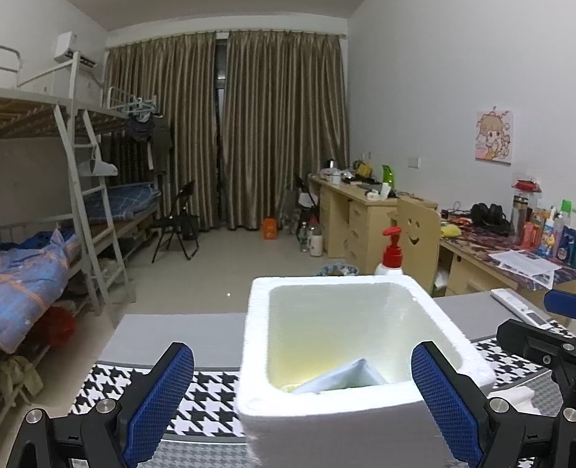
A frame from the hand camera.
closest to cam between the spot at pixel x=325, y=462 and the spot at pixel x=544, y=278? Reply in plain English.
the spot at pixel x=325, y=462

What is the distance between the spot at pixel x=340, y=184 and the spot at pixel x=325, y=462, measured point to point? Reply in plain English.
They're about 8.5 feet apart.

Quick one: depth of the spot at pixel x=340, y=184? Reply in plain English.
I'd say 8.6 feet.

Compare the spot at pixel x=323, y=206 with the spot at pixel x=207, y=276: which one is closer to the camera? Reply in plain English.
The closer one is the spot at pixel x=207, y=276.

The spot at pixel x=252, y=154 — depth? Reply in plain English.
Its depth is about 11.8 feet.

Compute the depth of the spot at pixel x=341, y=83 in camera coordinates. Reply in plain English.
About 11.5 feet.

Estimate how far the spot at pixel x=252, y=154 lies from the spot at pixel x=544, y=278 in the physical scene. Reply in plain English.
Roughly 11.2 feet.

